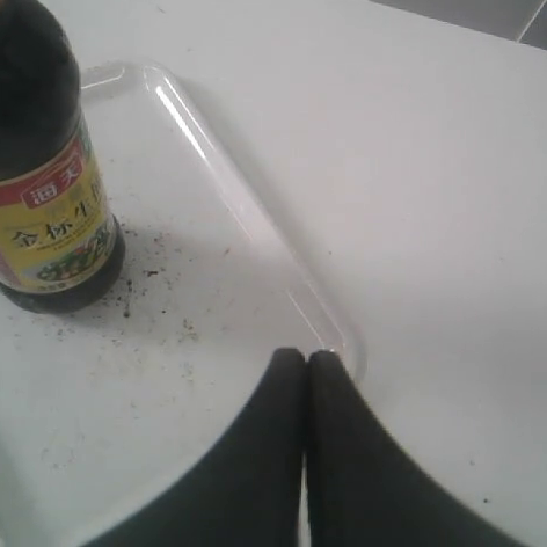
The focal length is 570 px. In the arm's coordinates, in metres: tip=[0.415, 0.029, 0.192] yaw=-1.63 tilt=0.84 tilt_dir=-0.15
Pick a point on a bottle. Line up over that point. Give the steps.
Bottle: at (19, 165)
Where the gripper would land: (255, 479)
Error right in the image ≈ -0.090 m
Error up in the image ≈ 0.082 m
Image right, in the arm's axes = (cos(yaw), sin(yaw)) = (cos(-1.63), sin(-1.63)) = (-0.059, -0.998)
Image up, in the arm's axes = (-sin(yaw), cos(yaw)) = (0.998, -0.059)
Move = error right × image right + error up × image up = -0.090 × (-0.059, -0.998) + 0.082 × (0.998, -0.059) = (0.087, 0.085) m
New position = tip + move = (0.415, 0.029) + (0.087, 0.085) = (0.502, 0.114) m
Length of the move = √(0.087² + 0.085²) = 0.122 m
Lined up before moving (within 0.02 m)? 0.122 ≥ 0.02, so no
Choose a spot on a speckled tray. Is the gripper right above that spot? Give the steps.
Speckled tray: at (170, 374)
Where the gripper would land: (255, 479)
Error right in the image ≈ -0.048 m
Error up in the image ≈ 0.049 m
Image right, in the arm's axes = (cos(yaw), sin(yaw)) = (cos(-1.63), sin(-1.63)) = (-0.059, -0.998)
Image up, in the arm's axes = (-sin(yaw), cos(yaw)) = (0.998, -0.059)
Move = error right × image right + error up × image up = -0.048 × (-0.059, -0.998) + 0.049 × (0.998, -0.059) = (0.052, 0.045) m
New position = tip + move = (0.415, 0.029) + (0.052, 0.045) = (0.467, 0.074) m
Length of the move = √(0.052² + 0.045²) = 0.069 m
Lined up (within 0.02 m)? 0.069 ≥ 0.02, so no
